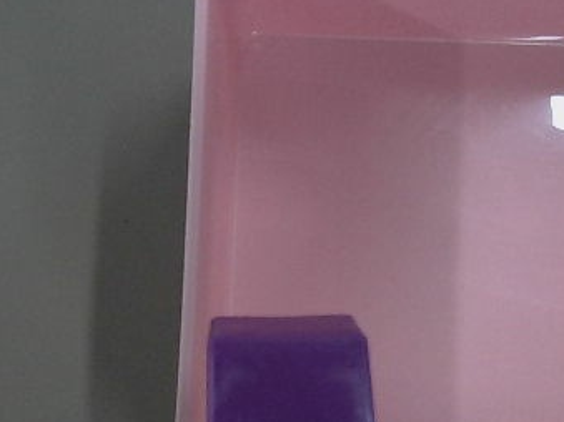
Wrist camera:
So how far away from us is the spot at (544,186) in this picture, in mm?
approximately 341 mm
Is the distance from the camera to the spot at (217,414) greater than the distance to the spot at (336,193)?
no
Is the spot at (343,201) farther from the camera than the spot at (336,371)?
yes
I'd like the distance from the camera to the spot at (54,276). Use mm.
approximately 337 mm
What depth does the camera see the spot at (345,394) at, in mm?
approximately 151 mm
